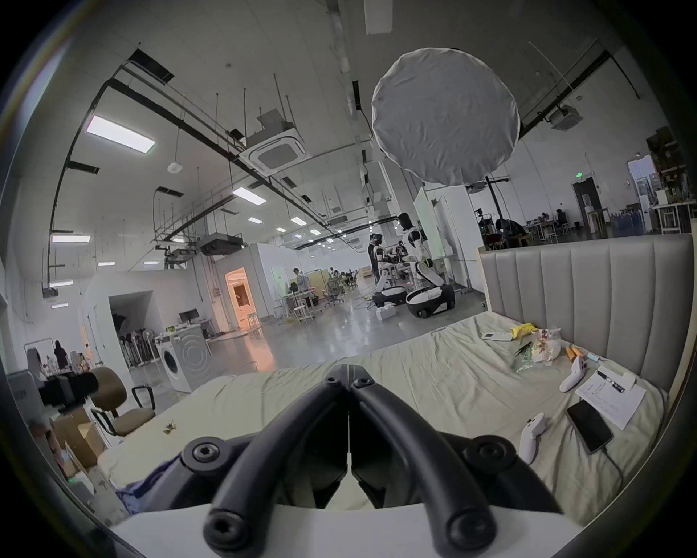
Q1. Which is farther away in this picture, the point at [256, 331] or the point at [326, 201]?
A1. The point at [326, 201].

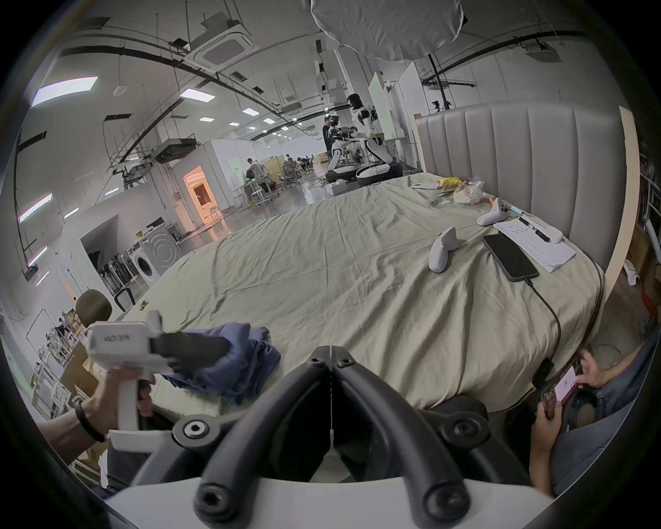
Q2. Which is farther away in this picture, the point at [172, 338] or the point at [217, 113]?
A2. The point at [217, 113].

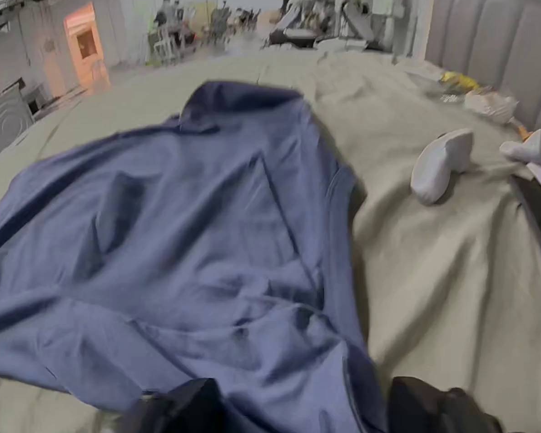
Q3. Which is farther away in this picture, the point at [463, 215] or the point at [266, 350]?
A3. The point at [463, 215].

